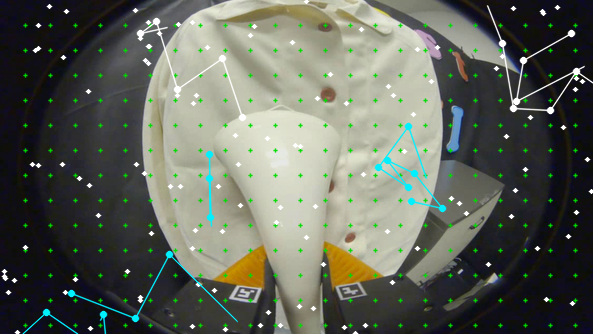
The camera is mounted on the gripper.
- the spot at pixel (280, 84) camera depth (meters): 0.144
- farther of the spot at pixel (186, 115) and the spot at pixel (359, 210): spot at pixel (359, 210)
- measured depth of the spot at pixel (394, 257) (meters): 0.213
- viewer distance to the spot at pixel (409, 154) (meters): 0.175
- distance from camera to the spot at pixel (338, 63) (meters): 0.139
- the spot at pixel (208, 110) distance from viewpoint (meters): 0.143
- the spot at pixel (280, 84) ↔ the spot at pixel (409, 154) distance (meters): 0.169
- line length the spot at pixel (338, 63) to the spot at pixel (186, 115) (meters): 0.162
